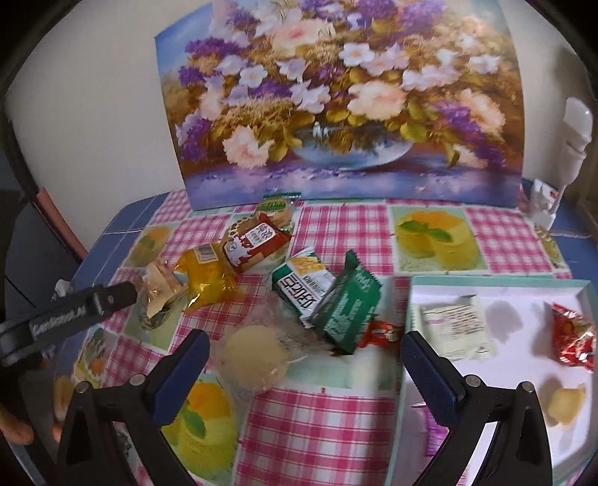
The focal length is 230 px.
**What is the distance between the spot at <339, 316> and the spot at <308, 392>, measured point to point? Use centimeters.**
7.5

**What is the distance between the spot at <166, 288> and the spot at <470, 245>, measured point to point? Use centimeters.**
39.0

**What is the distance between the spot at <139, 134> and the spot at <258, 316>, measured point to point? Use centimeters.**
59.0

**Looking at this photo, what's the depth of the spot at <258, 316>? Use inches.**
9.4

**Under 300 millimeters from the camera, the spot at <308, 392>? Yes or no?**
Yes.

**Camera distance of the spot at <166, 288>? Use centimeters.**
25.6

